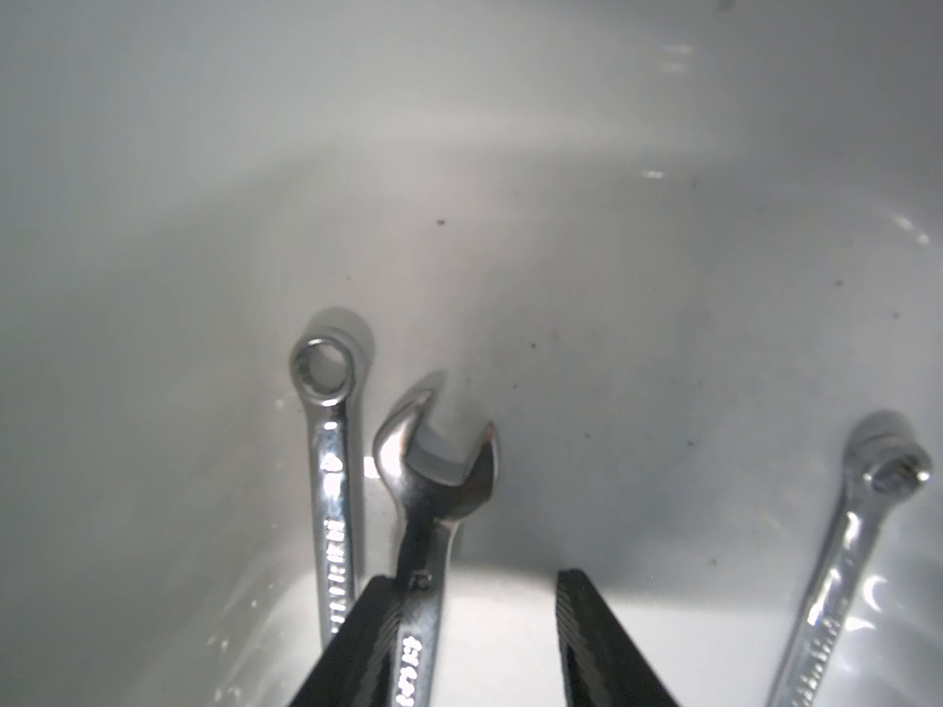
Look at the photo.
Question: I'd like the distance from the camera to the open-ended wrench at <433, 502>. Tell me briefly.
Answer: 9.1 cm, roughly.

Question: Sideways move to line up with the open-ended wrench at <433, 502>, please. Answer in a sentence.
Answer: It's 0.8 cm to the left.

